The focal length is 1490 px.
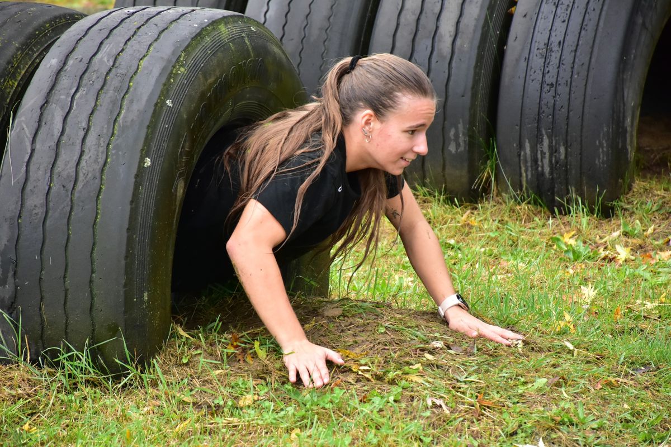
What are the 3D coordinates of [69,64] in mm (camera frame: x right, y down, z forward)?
(-993, -594, 5566)

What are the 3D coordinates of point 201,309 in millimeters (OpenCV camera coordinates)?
(-605, 389, 6707)

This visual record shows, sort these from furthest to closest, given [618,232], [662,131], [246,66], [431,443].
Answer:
[662,131] → [618,232] → [246,66] → [431,443]

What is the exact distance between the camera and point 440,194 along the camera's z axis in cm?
1101

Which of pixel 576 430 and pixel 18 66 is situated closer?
pixel 576 430

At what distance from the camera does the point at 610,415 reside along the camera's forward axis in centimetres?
545

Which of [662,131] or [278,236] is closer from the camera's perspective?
[278,236]

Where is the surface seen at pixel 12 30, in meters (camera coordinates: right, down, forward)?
(-1.48, -0.88, 6.81)

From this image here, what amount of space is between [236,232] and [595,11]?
192 inches

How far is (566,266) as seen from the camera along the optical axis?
9.24 meters

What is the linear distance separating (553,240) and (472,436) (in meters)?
5.02

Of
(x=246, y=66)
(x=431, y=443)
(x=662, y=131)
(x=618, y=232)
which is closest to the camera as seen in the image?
(x=431, y=443)

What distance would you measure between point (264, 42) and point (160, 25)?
90cm

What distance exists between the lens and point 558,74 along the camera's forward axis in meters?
9.84

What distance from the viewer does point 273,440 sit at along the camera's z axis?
4934mm

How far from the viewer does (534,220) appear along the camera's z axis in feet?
34.3

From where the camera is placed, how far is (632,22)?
959 cm

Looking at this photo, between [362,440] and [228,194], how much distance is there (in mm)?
1515

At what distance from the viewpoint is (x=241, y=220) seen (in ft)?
18.2

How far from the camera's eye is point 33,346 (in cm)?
536

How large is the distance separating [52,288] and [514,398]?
1705mm

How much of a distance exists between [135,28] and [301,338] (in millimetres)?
1388

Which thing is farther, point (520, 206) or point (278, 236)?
point (520, 206)
